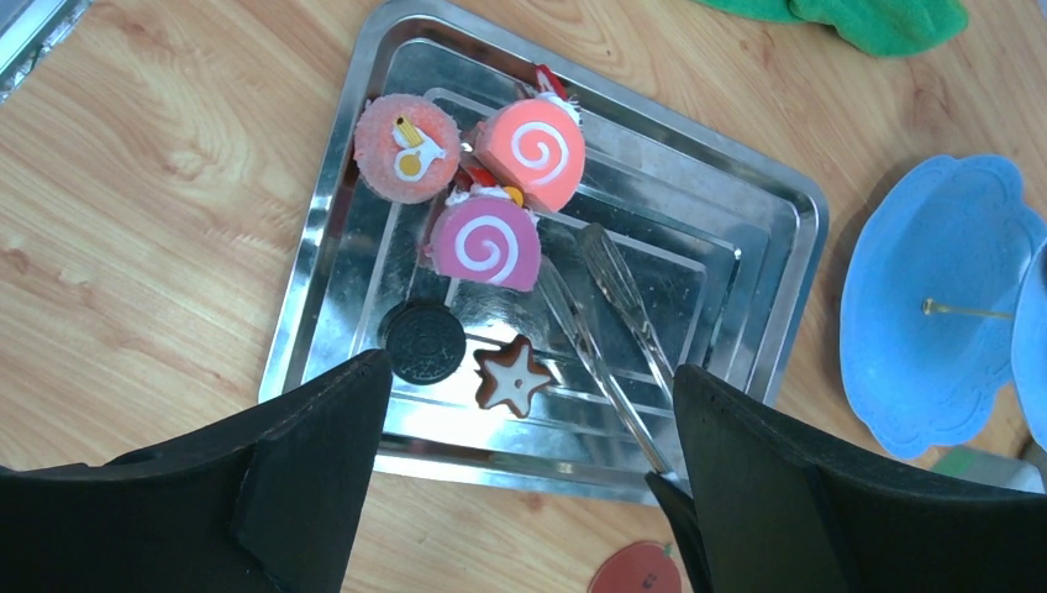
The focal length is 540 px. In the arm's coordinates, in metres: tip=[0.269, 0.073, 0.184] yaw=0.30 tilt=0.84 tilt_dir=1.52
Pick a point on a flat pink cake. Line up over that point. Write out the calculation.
Flat pink cake: at (401, 146)
Spot straight below the gripper: (429, 306)
Gap right in the picture ~ -0.020 m
Gap up in the picture ~ 0.080 m
Picture right, in the arm's axes = (cos(yaw), sin(yaw)) = (cos(0.30), sin(0.30)) = (0.955, 0.296)
Picture up, in the arm's axes = (-sin(yaw), cos(yaw)) = (-0.296, 0.955)
Move = gap right * picture right + gap up * picture up = -0.020 * (0.955, 0.296) + 0.080 * (-0.296, 0.955) = (-0.043, 0.070) m
Goal = tip + move = (0.269, 0.073) + (-0.043, 0.070) = (0.226, 0.143) m
Length of the move = sqrt((-0.043)**2 + 0.070**2) = 0.082 m
Lined up before the move (within 0.02 m)? 0.082 >= 0.02, so no
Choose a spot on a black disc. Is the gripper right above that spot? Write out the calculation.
Black disc: at (425, 342)
Spot straight below the gripper: (429, 306)
Gap right in the picture ~ -0.002 m
Gap up in the picture ~ -0.020 m
Picture right, in the arm's axes = (cos(yaw), sin(yaw)) = (cos(0.30), sin(0.30)) = (0.955, 0.296)
Picture up, in the arm's axes = (-sin(yaw), cos(yaw)) = (-0.296, 0.955)
Move = gap right * picture right + gap up * picture up = -0.002 * (0.955, 0.296) + (-0.020) * (-0.296, 0.955) = (0.004, -0.020) m
Goal = tip + move = (0.269, 0.073) + (0.004, -0.020) = (0.273, 0.053) m
Length of the move = sqrt(0.004**2 + (-0.020)**2) = 0.02040 m
Lined up (within 0.02 m)? 0.02040 >= 0.02, so no
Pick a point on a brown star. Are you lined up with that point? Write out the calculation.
Brown star: at (513, 378)
Spot straight below the gripper: (429, 306)
Gap right in the picture ~ 0.051 m
Gap up in the picture ~ -0.045 m
Picture right, in the arm's axes = (cos(yaw), sin(yaw)) = (cos(0.30), sin(0.30)) = (0.955, 0.296)
Picture up, in the arm's axes = (-sin(yaw), cos(yaw)) = (-0.296, 0.955)
Move = gap right * picture right + gap up * picture up = 0.051 * (0.955, 0.296) + (-0.045) * (-0.296, 0.955) = (0.062, -0.028) m
Goal = tip + move = (0.269, 0.073) + (0.062, -0.028) = (0.331, 0.045) m
Length of the move = sqrt(0.062**2 + (-0.028)**2) = 0.068 m
Lined up (within 0.02 m)? 0.068 >= 0.02, so no
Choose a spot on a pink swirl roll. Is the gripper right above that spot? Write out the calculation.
Pink swirl roll: at (484, 245)
Spot straight below the gripper: (429, 306)
Gap right in the picture ~ 0.025 m
Gap up in the picture ~ 0.035 m
Picture right, in the arm's axes = (cos(yaw), sin(yaw)) = (cos(0.30), sin(0.30)) = (0.955, 0.296)
Picture up, in the arm's axes = (-sin(yaw), cos(yaw)) = (-0.296, 0.955)
Move = gap right * picture right + gap up * picture up = 0.025 * (0.955, 0.296) + 0.035 * (-0.296, 0.955) = (0.014, 0.041) m
Goal = tip + move = (0.269, 0.073) + (0.014, 0.041) = (0.283, 0.114) m
Length of the move = sqrt(0.014**2 + 0.041**2) = 0.043 m
Lined up (within 0.02 m)? 0.043 >= 0.02, so no
